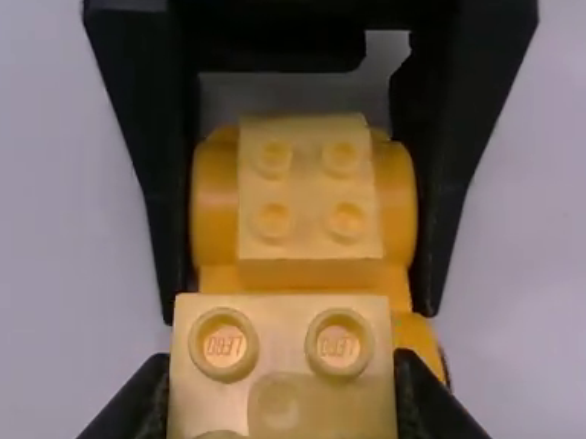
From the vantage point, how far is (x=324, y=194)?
0.14 m

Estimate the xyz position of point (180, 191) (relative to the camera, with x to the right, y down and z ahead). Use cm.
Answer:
(-2.6, -0.7, 13.9)

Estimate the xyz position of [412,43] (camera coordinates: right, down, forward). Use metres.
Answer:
(0.033, -0.049, 0.164)

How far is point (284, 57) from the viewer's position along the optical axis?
0.17 metres

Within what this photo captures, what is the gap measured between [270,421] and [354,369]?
1.4 centimetres

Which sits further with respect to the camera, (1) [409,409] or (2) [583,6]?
(2) [583,6]

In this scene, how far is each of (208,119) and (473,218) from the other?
0.09 meters

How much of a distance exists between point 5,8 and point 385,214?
16.0 centimetres

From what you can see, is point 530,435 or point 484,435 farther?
point 530,435

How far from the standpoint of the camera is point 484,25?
13.0cm

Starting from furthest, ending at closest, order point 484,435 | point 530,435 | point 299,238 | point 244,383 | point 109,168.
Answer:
point 109,168 → point 530,435 → point 299,238 → point 244,383 → point 484,435

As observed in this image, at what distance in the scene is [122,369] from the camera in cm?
15.6

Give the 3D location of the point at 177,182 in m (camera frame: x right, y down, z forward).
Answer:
(-0.026, -0.009, 0.137)

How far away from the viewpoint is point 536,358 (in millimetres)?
165

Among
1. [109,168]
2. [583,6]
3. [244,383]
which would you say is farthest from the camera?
[583,6]

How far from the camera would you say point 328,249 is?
13.1 cm

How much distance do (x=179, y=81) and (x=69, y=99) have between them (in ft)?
0.26

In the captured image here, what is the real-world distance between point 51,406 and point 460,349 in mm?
107

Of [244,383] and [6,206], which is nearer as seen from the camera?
[244,383]

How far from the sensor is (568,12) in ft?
0.73

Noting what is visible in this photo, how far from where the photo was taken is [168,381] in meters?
0.09

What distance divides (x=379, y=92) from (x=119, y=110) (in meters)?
0.10

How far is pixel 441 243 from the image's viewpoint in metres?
0.15
